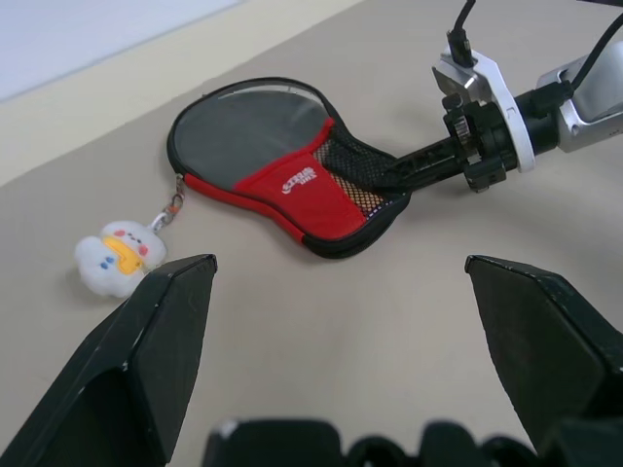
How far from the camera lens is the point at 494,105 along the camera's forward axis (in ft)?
0.860

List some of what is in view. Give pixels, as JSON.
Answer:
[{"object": "black mesh pocket", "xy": [355, 179]}]

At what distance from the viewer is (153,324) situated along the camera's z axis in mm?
64

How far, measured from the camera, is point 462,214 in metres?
0.317

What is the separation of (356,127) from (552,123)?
184 mm

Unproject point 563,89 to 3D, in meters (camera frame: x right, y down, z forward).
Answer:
(0.166, -0.097, 0.250)

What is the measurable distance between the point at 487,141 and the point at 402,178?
68mm

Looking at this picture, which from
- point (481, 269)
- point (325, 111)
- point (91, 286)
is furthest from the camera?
point (325, 111)

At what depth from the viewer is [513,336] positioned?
0.081 meters

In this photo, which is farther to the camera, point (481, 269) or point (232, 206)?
point (232, 206)

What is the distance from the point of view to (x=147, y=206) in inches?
13.47

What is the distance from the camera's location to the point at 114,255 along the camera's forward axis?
261 mm

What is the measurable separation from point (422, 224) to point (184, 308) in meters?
0.264

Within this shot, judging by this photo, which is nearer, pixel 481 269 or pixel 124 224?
pixel 481 269

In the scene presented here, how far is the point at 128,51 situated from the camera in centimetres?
53.9

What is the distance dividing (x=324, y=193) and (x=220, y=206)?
94mm

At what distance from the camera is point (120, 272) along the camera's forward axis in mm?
260

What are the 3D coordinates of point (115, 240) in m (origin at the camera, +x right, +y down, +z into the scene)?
(-0.137, 0.004, 0.267)
